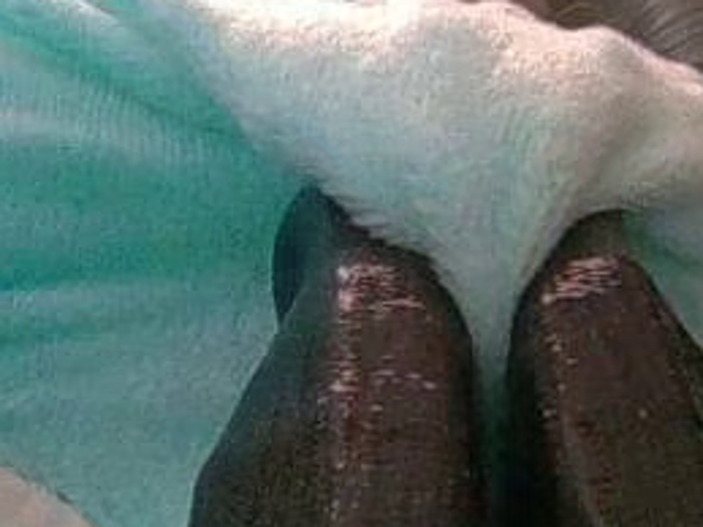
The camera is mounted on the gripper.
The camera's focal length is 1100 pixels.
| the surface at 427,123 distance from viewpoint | 8.0 cm |
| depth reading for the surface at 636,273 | 7.5 cm |
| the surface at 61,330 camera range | 11.0 cm |
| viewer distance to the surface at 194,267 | 11.1 cm |
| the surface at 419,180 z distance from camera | 7.8 cm |
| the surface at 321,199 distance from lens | 8.8 cm |
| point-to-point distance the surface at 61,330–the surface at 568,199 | 5.4 cm |
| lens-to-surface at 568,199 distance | 7.9 cm |
